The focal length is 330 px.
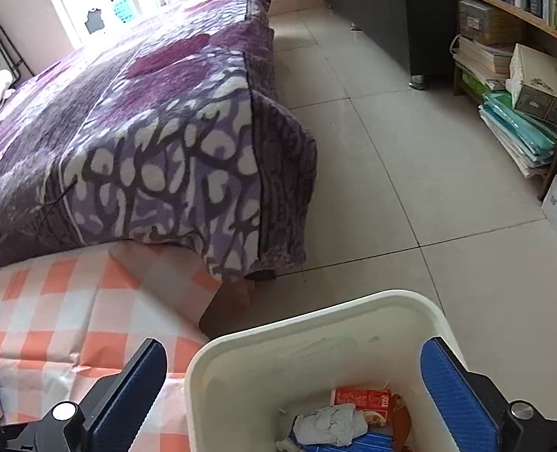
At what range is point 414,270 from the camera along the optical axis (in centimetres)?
56.4

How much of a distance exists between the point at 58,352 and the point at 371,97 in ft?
3.37

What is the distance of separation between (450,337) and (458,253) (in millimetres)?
393

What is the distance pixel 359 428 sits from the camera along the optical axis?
364 millimetres

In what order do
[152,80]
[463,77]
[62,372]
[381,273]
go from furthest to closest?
1. [463,77]
2. [381,273]
3. [152,80]
4. [62,372]

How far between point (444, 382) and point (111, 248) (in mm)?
428

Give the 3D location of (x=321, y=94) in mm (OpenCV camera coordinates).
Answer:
(137, -440, 1043)

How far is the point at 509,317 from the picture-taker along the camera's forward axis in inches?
17.92

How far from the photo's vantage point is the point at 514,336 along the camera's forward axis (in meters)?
0.43

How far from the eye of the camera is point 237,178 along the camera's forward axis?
15.21 inches

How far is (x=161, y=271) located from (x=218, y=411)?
0.23m

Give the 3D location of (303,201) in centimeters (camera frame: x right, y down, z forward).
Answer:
(3.5, -3.4, 46.2)

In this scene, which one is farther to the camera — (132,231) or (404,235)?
(404,235)

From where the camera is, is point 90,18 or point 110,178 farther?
point 90,18

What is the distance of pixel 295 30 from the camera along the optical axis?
1.61 meters

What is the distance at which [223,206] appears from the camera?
380 mm

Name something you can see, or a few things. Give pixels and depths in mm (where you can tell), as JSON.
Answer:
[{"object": "bin", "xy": [312, 311]}, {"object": "blue carton", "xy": [339, 445], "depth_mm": 357}]

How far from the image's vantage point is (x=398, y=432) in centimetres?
36.3
